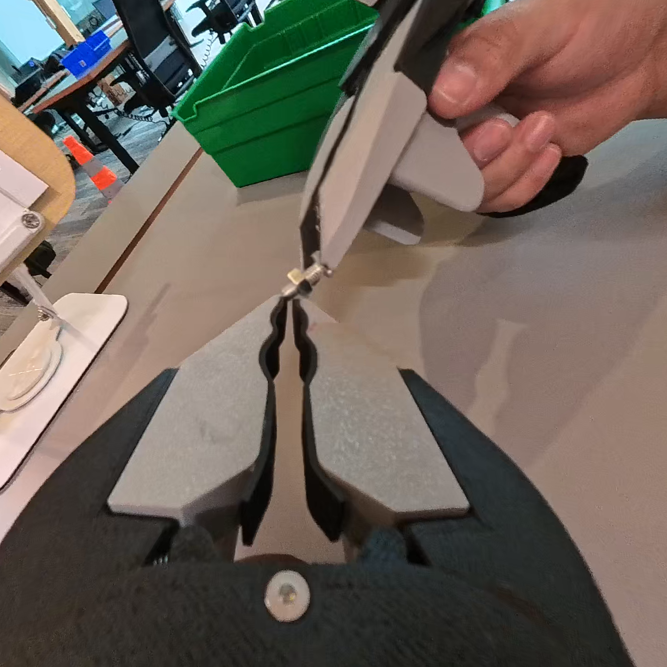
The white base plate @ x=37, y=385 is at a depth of 0.35 metres.
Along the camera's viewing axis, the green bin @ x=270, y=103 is 0.34 metres out.
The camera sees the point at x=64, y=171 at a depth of 0.31 metres.
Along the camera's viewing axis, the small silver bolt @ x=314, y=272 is 0.13 metres out.
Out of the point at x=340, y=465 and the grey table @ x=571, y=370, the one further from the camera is the grey table @ x=571, y=370.
